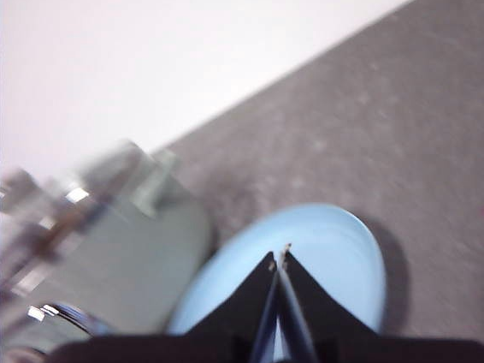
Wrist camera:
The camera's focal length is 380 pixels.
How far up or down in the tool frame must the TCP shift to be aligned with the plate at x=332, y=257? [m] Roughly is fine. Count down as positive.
0.10
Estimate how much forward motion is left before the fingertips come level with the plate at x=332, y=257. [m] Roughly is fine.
0.16
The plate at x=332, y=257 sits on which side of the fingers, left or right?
right
